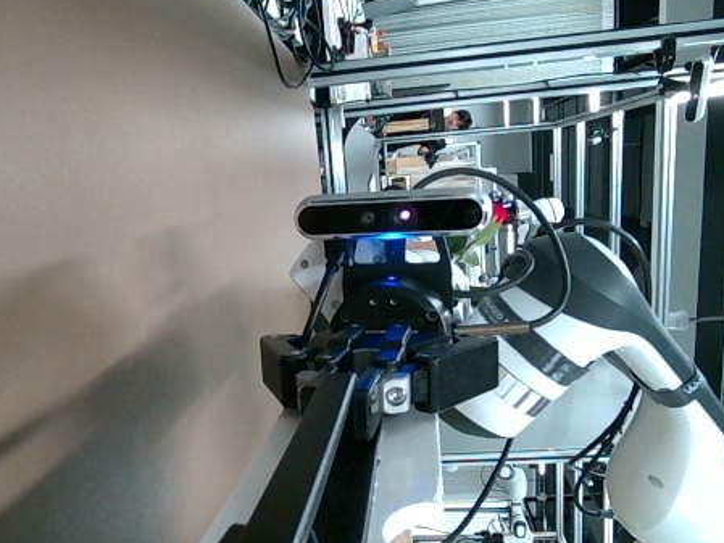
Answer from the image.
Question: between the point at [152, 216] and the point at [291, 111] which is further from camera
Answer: the point at [291, 111]

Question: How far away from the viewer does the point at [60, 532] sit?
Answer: 0.30 metres

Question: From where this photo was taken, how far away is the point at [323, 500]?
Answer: 0.20 metres

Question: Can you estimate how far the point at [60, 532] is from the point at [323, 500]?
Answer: 0.19 metres

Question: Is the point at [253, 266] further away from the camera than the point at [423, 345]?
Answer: yes

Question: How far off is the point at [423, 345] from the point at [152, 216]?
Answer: 0.25 metres

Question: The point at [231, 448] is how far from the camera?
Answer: 0.61 metres

